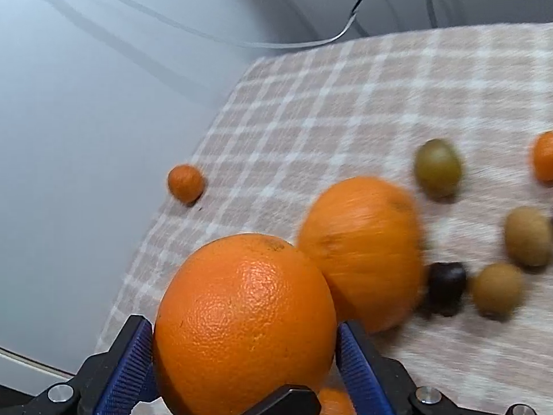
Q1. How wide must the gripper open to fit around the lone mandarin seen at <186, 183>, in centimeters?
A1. 4.2 centimeters or so.

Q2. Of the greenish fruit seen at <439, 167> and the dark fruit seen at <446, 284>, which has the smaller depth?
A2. Should be the dark fruit.

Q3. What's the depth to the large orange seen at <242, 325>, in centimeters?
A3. Roughly 10.1 centimeters from the viewpoint.

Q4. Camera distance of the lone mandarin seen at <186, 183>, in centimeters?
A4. The camera is 35.0 centimeters from the lone mandarin seen at <186, 183>.

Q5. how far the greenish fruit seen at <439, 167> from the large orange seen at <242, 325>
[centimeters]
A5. 13.7 centimeters or so.

